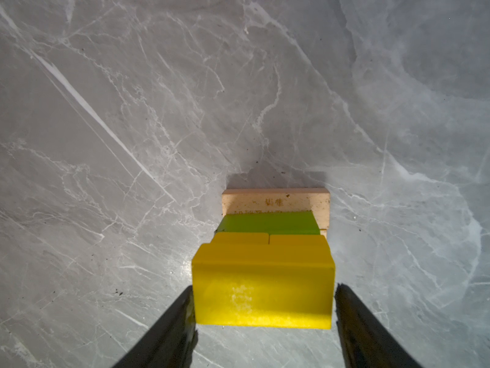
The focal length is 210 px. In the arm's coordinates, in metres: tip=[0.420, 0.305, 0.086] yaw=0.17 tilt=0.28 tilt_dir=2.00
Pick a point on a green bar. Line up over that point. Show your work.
Green bar: at (275, 223)
Going straight down, the gripper lands at: (265, 296)
Offset right in the picture ≈ 0.003 m
Offset up in the picture ≈ 0.018 m
Picture right, in the arm's axes = (cos(yaw), sin(yaw)) = (cos(0.17), sin(0.17)) = (0.986, 0.169)
Picture up, in the arm's axes = (-sin(yaw), cos(yaw)) = (-0.169, 0.986)
Move = offset right * picture right + offset up * picture up = 0.003 * (0.986, 0.169) + 0.018 * (-0.169, 0.986) = (0.000, 0.018) m
Target = tip + move = (0.420, 0.305) + (0.000, 0.018) = (0.420, 0.323) m
Length of the move = sqrt(0.000^2 + 0.018^2) = 0.018 m
Already lined up (within 0.02 m)? 0.018 < 0.02, so yes
